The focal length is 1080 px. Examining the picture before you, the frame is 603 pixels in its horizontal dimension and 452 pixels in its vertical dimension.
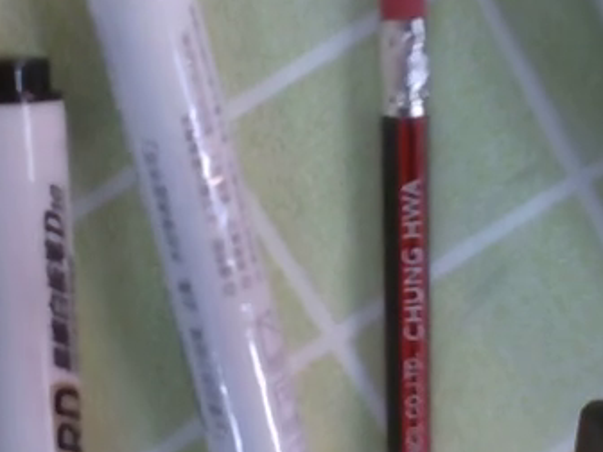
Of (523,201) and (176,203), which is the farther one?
(523,201)

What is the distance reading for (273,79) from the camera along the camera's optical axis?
163 mm

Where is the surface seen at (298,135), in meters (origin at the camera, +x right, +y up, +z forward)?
(0.000, 0.014, 0.166)

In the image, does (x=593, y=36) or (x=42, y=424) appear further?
(x=593, y=36)

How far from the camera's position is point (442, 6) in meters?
0.167

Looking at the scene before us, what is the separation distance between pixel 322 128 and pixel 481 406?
0.054 m

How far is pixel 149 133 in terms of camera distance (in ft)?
0.487

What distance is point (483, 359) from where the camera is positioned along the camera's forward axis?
0.587 ft

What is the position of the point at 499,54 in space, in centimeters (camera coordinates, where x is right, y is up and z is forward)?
(3.1, 2.6, 17.0)

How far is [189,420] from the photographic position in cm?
17.0

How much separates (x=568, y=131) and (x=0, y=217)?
0.089 m

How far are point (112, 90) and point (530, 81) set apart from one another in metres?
0.065

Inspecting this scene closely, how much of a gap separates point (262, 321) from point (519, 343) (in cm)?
4.7

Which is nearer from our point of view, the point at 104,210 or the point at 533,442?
the point at 104,210

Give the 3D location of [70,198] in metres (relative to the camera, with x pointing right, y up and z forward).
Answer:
(-0.032, 0.004, 0.152)

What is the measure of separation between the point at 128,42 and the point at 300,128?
32 millimetres

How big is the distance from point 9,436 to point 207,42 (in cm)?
6.2

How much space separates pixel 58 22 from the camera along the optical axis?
0.511 feet

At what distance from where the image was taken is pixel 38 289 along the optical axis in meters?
0.148

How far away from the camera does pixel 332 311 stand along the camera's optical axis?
6.76 inches

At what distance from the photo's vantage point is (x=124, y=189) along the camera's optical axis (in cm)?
16.2
